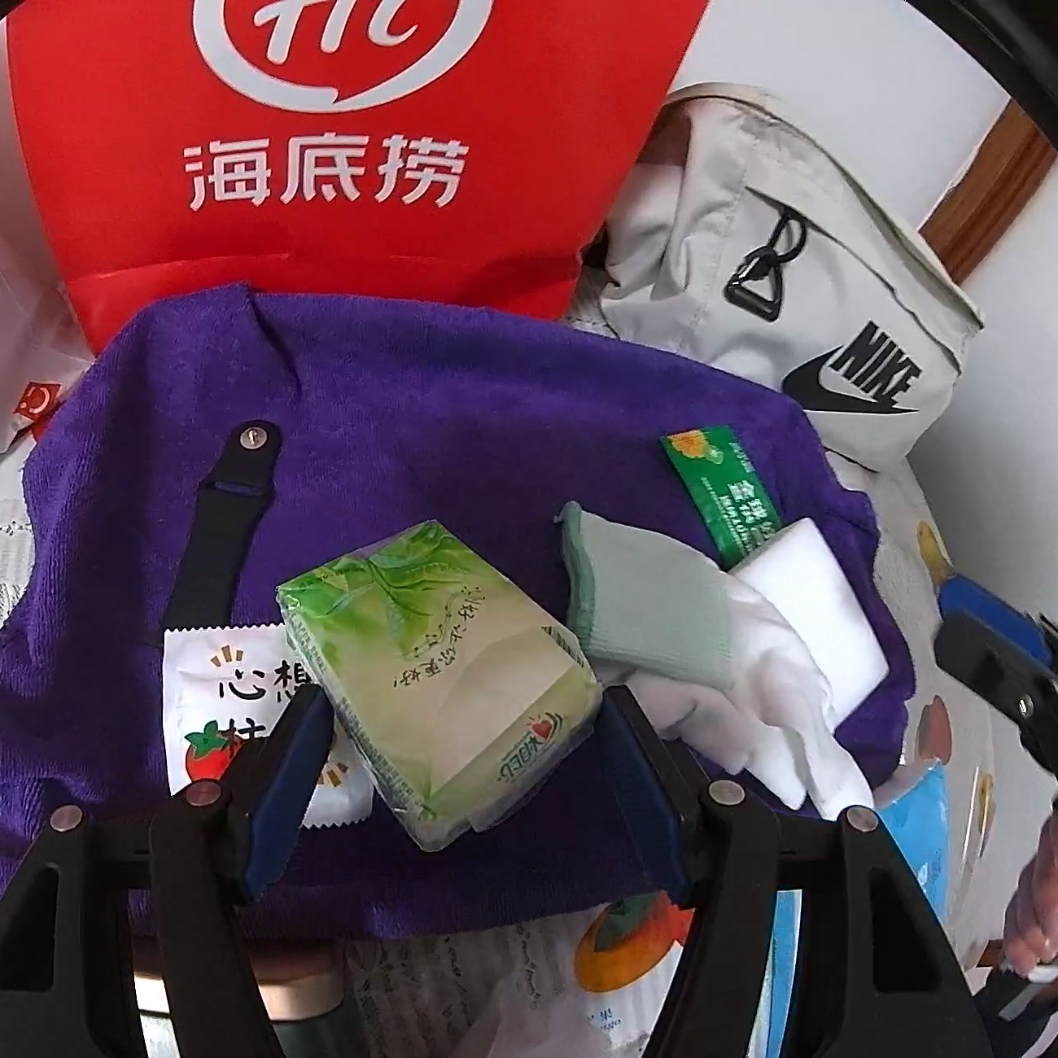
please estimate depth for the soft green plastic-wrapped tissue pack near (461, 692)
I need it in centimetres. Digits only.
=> 10.4
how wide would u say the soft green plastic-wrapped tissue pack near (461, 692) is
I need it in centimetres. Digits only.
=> 5.5
